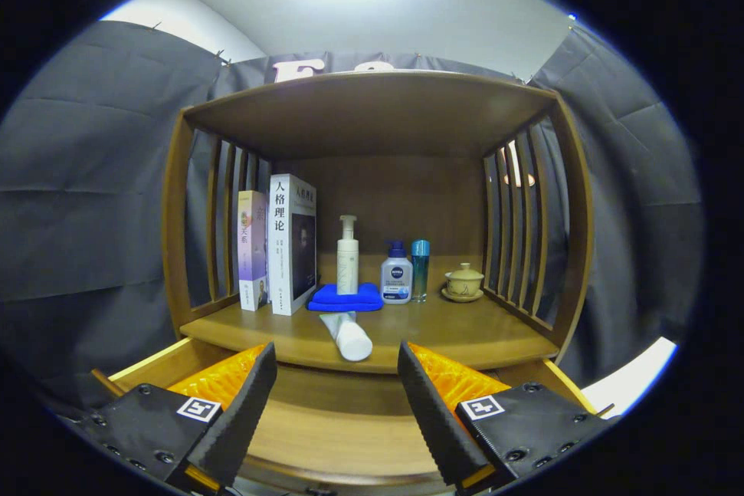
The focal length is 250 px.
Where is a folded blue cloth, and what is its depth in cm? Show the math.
Location: (347, 302)
Edges: (311, 298), (380, 297)
Size in pixels = √((380 − 311)² + (298 − 297)²) = 69 px
Physical size ≈ 12.3 cm
Depth = focal length × physical size ÷ size in pixels = 250 × 12.3 ÷ 69 = 44.6 cm
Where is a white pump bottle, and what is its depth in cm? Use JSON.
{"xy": [347, 257], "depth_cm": 48.9}
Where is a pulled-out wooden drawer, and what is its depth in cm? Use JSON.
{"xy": [335, 429], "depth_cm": 23.3}
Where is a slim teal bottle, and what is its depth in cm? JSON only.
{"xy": [420, 267], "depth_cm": 47.2}
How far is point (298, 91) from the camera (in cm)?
27.8
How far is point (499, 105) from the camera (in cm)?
26.0
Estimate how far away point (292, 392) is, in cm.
31.1
